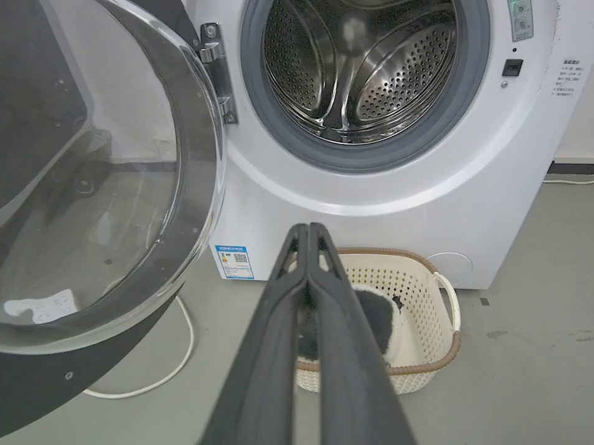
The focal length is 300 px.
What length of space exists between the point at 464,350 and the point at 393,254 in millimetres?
231

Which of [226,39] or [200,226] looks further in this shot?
[226,39]

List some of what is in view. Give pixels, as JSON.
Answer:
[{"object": "door", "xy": [46, 185]}]

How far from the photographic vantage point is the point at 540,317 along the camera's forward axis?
598mm

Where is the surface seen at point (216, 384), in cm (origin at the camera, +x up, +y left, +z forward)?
(-29.9, 14.8, 57.0)

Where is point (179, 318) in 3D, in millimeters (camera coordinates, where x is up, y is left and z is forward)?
(-214, 262, 689)

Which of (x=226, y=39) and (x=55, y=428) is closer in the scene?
(x=226, y=39)

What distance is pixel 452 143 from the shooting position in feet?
1.487

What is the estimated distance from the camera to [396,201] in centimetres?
52.9

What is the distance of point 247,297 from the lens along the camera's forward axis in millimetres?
713

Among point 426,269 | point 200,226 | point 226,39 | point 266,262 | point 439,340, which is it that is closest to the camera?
point 200,226

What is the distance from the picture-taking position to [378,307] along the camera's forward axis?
20.40 inches

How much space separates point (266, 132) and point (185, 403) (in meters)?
0.496

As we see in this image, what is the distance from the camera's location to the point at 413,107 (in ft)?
1.488

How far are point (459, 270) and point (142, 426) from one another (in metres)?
0.653

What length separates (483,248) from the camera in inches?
21.78

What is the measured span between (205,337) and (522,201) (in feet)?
2.144

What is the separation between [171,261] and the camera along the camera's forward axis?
0.322 metres
